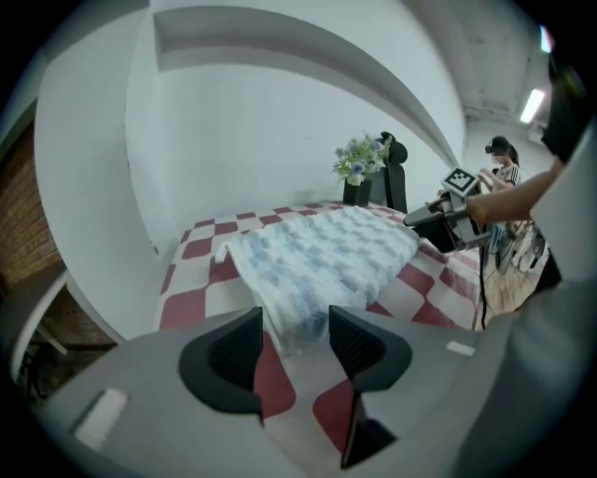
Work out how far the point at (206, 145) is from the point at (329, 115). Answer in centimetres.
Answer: 55 cm
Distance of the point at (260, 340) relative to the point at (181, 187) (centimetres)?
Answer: 54 cm
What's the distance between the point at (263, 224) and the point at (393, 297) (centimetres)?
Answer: 35 cm
